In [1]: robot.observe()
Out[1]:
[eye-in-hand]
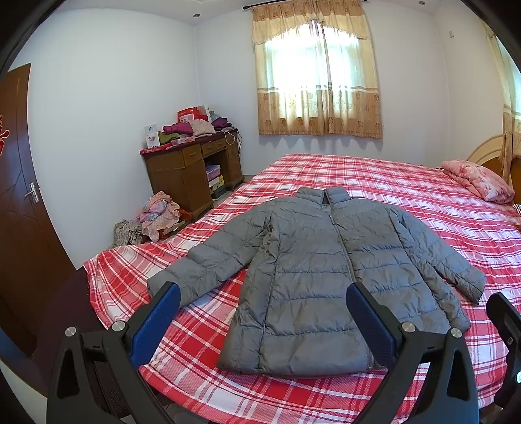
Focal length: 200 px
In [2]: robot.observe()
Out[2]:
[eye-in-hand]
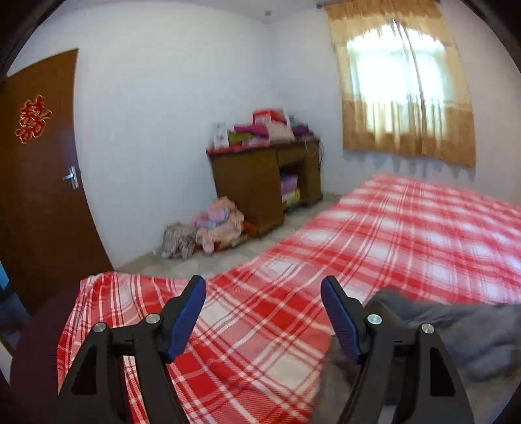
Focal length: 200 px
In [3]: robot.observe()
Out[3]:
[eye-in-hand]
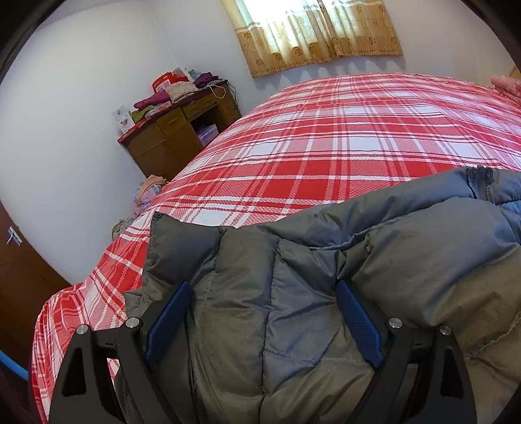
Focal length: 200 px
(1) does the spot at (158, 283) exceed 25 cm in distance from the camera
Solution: No
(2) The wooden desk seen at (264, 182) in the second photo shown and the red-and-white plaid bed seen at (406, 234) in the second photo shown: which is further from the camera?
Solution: The wooden desk
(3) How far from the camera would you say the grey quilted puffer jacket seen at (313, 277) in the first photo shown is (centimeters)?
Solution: 39.0 cm
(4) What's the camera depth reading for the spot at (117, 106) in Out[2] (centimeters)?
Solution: 107.1 cm
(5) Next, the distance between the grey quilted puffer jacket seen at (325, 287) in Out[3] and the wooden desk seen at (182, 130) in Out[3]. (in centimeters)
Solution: 161.1 cm
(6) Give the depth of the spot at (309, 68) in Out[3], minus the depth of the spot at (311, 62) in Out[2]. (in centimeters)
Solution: -31.1 cm
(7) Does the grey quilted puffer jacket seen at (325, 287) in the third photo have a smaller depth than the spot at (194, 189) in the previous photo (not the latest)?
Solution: Yes
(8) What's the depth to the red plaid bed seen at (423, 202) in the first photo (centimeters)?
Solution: 64.9 cm
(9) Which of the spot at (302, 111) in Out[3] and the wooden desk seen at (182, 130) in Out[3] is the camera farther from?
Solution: The wooden desk seen at (182, 130) in Out[3]
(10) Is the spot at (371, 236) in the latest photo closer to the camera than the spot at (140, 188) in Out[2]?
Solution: Yes
